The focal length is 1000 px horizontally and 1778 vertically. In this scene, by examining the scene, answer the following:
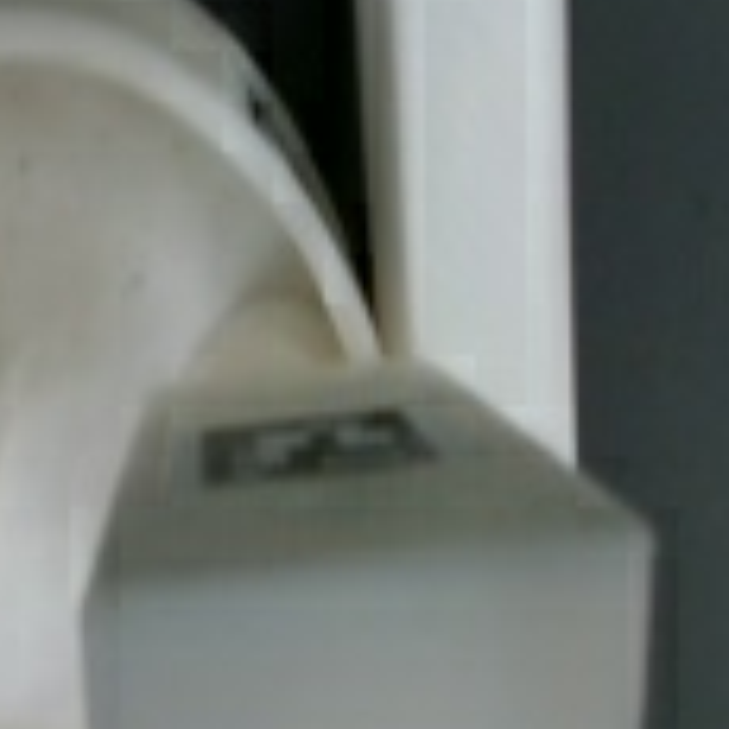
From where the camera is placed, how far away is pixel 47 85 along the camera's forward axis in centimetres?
13.0

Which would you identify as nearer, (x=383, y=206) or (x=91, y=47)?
(x=91, y=47)

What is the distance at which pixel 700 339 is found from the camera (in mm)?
168

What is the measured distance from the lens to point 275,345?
139mm

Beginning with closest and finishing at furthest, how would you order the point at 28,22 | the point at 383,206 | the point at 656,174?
the point at 28,22 < the point at 383,206 < the point at 656,174

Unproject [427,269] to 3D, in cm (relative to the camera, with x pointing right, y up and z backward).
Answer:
(0.8, 0.7, -12.5)

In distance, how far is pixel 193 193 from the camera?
13.8 centimetres

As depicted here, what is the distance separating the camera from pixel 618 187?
0.161 m

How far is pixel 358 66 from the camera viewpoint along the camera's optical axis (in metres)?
0.147

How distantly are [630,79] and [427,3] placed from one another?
5.1 centimetres

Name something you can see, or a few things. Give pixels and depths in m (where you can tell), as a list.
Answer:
- standing leg [465, 142]: 0.123 m
- seat disc [72, 174]: 0.135 m
- held leg block [358, 713]

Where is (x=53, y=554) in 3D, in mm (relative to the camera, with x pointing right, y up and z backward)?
(-46, -16, -146)

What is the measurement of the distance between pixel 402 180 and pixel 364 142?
0.94 inches

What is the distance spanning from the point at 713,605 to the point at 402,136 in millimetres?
88

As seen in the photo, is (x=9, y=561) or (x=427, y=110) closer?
(x=427, y=110)

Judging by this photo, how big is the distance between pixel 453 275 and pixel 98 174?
0.162ft

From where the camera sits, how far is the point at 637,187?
0.161 meters

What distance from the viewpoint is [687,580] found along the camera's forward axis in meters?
0.176
